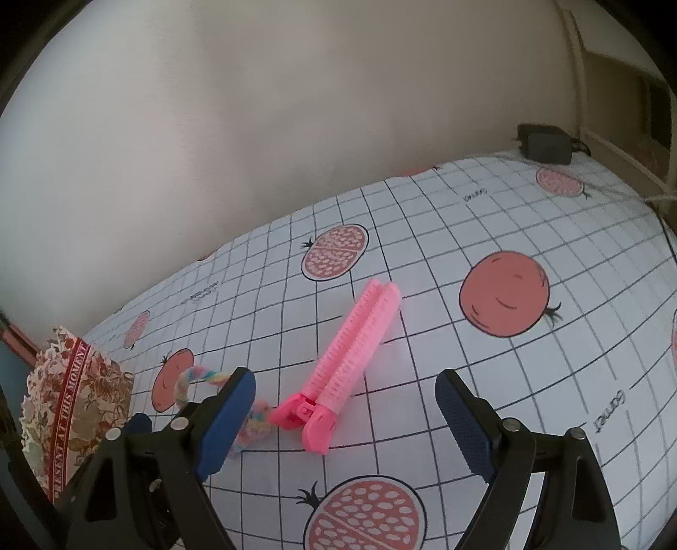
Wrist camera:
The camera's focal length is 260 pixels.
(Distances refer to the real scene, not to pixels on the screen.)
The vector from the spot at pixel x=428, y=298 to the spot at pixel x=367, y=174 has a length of 238mm.
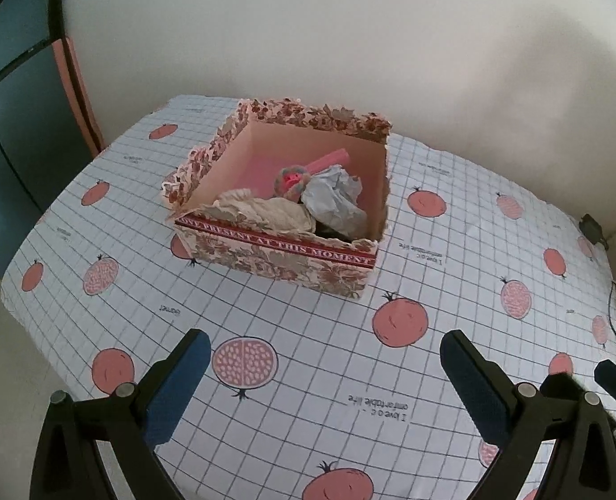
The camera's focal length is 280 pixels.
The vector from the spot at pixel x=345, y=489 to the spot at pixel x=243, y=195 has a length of 381mm.
